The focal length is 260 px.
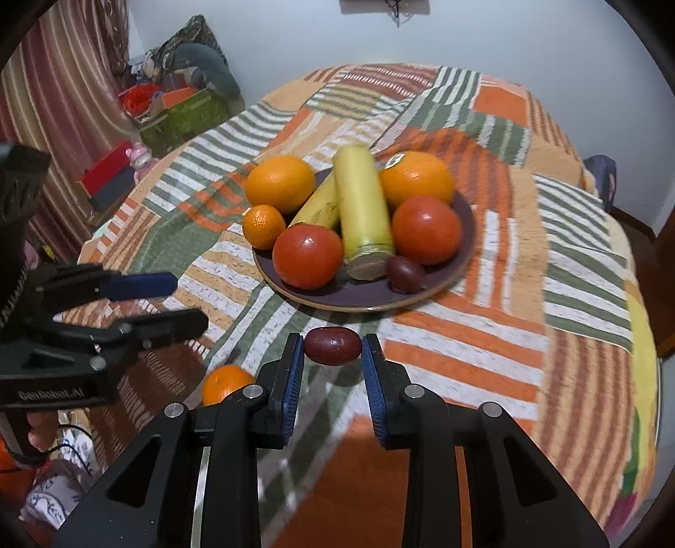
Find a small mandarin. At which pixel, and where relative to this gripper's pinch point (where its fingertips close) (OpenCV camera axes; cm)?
[264, 226], offset (-5.2, -7.7, 6.3)

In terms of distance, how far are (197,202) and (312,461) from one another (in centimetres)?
29.2

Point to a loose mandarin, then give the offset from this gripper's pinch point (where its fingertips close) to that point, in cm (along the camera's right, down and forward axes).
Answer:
(226, 382), offset (-5.9, 2.1, 0.1)

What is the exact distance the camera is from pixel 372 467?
0.11 m

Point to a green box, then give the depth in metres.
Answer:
(186, 116), 1.071 metres

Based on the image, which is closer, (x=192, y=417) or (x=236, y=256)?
(x=192, y=417)

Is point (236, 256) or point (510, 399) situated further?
point (236, 256)

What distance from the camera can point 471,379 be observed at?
0.13 metres

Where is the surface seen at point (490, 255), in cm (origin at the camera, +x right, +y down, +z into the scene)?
(13.0, -2.0, 18.3)

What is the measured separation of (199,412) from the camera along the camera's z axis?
69 millimetres

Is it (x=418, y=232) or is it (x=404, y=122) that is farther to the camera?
(x=404, y=122)

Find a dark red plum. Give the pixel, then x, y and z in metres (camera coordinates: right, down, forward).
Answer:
(406, 269), at (0.048, -0.007, 0.159)

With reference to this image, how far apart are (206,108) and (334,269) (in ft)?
5.21

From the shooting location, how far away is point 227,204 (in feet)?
0.96

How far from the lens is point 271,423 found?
68 mm

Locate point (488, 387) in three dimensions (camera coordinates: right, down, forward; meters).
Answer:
(0.096, 0.065, 0.128)

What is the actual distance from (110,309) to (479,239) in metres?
0.38

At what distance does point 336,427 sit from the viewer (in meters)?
0.13

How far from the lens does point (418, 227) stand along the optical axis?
0.16m

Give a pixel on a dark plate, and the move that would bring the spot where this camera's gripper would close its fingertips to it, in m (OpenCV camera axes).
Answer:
(460,270), offset (0.087, -0.043, 0.032)

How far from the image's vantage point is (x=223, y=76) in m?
1.07
